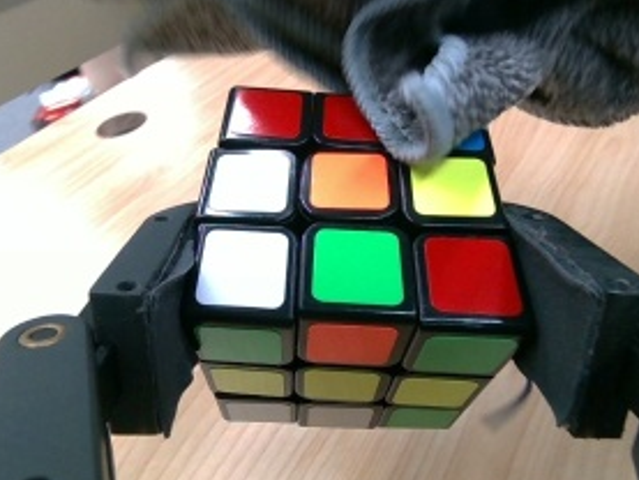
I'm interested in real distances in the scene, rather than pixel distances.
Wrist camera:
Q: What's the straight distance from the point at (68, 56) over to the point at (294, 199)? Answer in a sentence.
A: A straight line from the point at (68, 56) to the point at (294, 199) would be 70.1 inches long.
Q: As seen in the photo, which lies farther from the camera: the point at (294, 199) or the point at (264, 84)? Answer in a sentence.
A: Of the pair the point at (294, 199) and the point at (264, 84), the one farther out is the point at (264, 84).
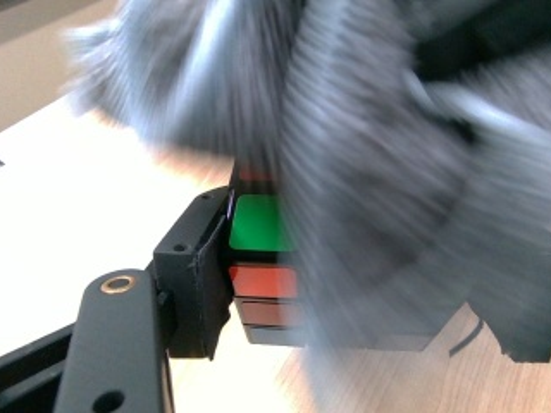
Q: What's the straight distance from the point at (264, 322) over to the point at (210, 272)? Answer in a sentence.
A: A straight line from the point at (264, 322) to the point at (210, 272) would be 1.5 inches long.
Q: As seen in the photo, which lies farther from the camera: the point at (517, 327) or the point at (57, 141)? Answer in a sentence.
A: Of the pair the point at (517, 327) and the point at (57, 141), the one farther out is the point at (57, 141).
